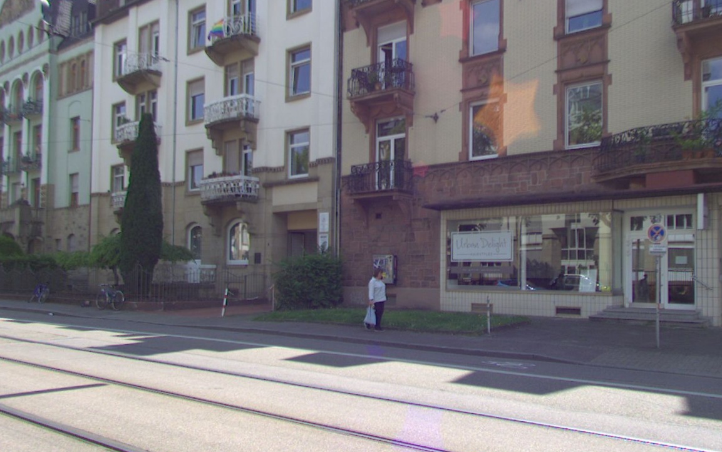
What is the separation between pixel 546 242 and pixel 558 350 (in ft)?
42.5

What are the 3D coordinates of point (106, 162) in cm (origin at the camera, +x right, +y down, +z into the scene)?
(-1479, -360, 3738)

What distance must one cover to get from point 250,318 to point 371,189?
6828 mm

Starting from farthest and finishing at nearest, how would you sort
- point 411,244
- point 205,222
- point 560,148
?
point 205,222
point 411,244
point 560,148

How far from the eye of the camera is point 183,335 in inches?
617

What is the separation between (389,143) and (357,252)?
422 cm

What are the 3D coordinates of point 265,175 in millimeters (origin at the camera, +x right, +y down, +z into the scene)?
(-4118, -2110, 27621)

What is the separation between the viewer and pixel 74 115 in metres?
40.1

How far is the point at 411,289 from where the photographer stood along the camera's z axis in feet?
73.4

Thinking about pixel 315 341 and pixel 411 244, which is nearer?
pixel 315 341

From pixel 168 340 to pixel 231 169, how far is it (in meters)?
16.2

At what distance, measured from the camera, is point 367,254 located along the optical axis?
23.9 meters

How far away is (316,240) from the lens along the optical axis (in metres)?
29.3

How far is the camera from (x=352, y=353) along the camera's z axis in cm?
1218

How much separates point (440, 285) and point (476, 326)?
20.8 feet

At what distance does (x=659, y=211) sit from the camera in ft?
57.9

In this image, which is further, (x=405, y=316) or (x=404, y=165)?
(x=404, y=165)

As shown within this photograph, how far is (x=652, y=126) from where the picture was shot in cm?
1731

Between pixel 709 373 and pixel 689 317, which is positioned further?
pixel 689 317

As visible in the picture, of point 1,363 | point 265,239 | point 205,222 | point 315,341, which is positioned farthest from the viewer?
point 205,222

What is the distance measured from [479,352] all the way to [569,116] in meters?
9.69

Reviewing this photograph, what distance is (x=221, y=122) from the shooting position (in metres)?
28.2

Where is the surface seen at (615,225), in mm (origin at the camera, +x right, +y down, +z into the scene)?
(7542, -26, 18113)
